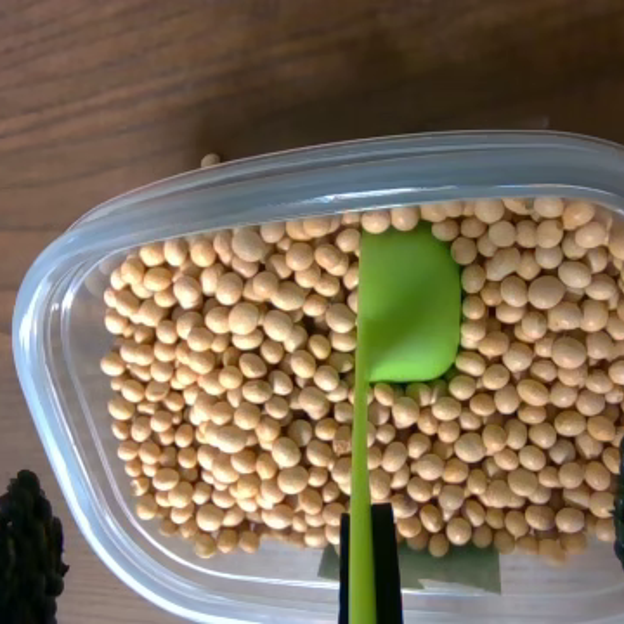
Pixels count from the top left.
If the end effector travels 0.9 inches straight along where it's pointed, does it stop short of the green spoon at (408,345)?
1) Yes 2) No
1) Yes
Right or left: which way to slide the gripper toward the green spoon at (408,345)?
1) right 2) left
1) right
